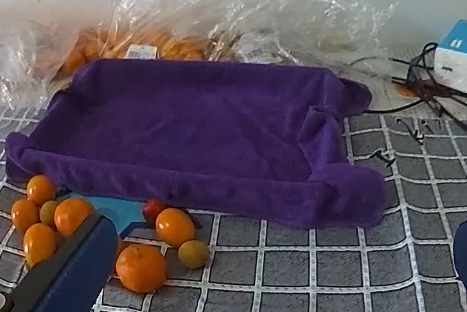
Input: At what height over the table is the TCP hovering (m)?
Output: About 0.174 metres.
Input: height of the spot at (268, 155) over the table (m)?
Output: About 0.000 metres.
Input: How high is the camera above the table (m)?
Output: About 0.277 metres.
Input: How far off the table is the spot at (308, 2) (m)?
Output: About 0.087 metres.
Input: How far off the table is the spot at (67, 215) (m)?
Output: About 0.030 metres.
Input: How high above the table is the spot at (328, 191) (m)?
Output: About 0.030 metres.
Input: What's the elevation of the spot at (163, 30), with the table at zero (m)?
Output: About 0.045 metres.
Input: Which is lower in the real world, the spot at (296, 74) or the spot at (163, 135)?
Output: The spot at (163, 135).
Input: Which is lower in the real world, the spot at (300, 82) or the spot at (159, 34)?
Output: The spot at (300, 82).
